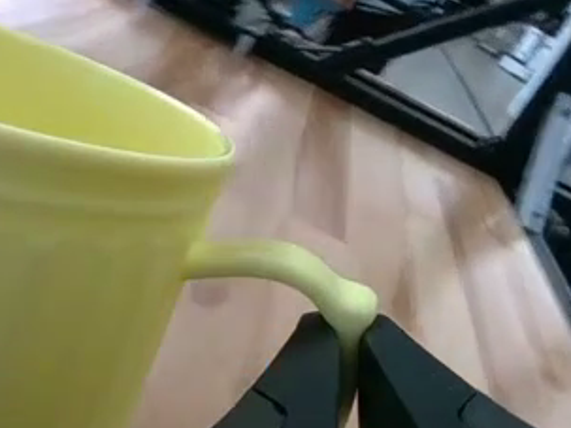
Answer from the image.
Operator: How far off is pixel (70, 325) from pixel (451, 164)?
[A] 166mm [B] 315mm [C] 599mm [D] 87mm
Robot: [C] 599mm
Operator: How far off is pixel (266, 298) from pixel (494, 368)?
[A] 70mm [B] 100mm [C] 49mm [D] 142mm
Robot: [D] 142mm
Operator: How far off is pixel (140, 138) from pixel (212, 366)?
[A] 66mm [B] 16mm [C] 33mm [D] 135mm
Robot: [D] 135mm
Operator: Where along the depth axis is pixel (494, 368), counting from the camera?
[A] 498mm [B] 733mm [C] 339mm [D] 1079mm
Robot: [C] 339mm
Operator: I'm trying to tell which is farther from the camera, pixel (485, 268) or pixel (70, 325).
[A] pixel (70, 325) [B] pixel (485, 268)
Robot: [B] pixel (485, 268)
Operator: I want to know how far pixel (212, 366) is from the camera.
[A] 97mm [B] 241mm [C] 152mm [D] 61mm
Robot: [B] 241mm
